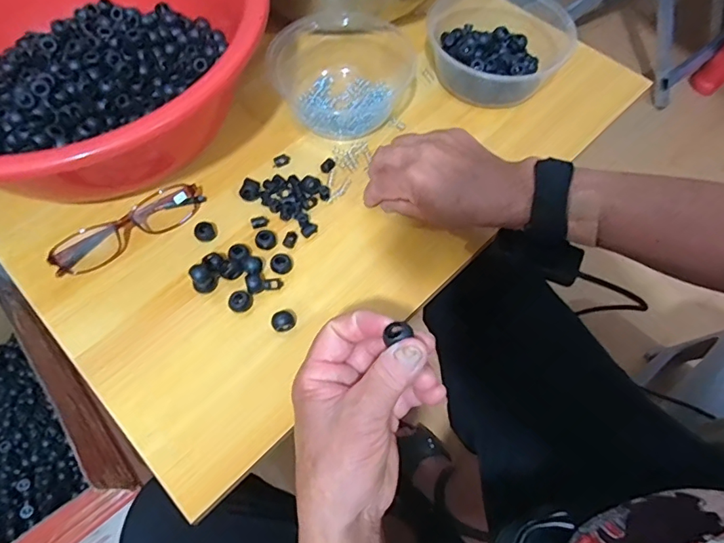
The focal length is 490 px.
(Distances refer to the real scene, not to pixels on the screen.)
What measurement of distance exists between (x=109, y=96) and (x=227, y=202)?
155mm

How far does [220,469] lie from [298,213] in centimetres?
21.5

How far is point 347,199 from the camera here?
44.8 cm

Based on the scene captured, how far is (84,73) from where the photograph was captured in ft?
1.510

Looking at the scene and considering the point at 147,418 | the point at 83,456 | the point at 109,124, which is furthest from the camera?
the point at 83,456

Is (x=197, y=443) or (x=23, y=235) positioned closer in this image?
(x=197, y=443)

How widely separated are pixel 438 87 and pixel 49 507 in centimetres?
67.8

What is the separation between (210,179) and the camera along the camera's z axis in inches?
17.96

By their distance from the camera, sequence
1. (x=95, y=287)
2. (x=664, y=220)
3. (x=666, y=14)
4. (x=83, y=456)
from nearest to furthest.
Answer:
1. (x=664, y=220)
2. (x=95, y=287)
3. (x=83, y=456)
4. (x=666, y=14)

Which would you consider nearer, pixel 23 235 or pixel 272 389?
pixel 272 389

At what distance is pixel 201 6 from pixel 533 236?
43.5 cm

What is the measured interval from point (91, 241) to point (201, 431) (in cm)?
19.2

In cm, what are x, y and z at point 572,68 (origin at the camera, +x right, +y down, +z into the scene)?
(22.7, -21.8, 52.3)

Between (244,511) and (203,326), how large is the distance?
16.9 cm

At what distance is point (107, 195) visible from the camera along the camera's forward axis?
0.426m

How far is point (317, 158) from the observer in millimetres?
466

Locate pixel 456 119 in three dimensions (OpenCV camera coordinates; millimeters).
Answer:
(99, -160, 510)

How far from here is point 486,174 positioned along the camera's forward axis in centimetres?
36.4

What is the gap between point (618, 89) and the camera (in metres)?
0.534

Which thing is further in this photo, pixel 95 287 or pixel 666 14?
pixel 666 14

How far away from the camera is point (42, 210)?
0.434 m

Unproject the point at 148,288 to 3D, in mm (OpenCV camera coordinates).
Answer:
(-179, 14, 409)

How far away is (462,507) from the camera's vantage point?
68.1cm
